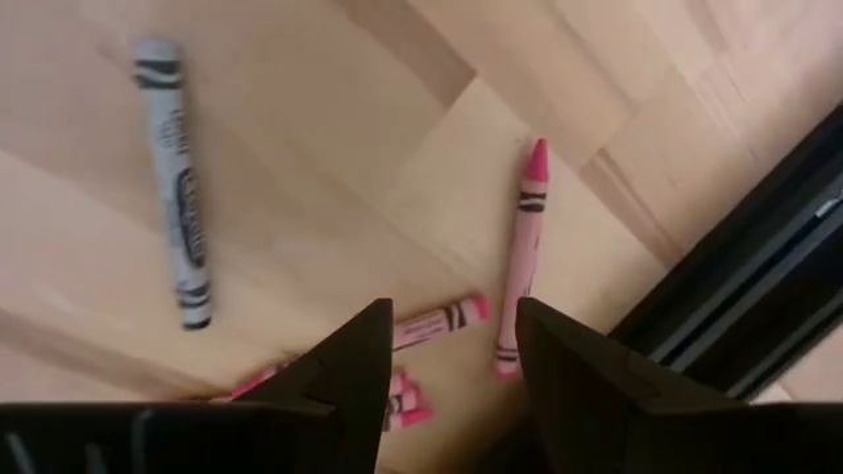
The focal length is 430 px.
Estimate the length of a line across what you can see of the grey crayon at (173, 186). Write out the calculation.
Actual size ≈ 8.0 cm
Endpoints: (153, 38), (193, 328)
Apparent size = √((193 - 153)² + (328 - 38)²) = 293 px
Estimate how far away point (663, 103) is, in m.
0.138
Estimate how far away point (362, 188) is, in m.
0.127
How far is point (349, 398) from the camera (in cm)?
6.5
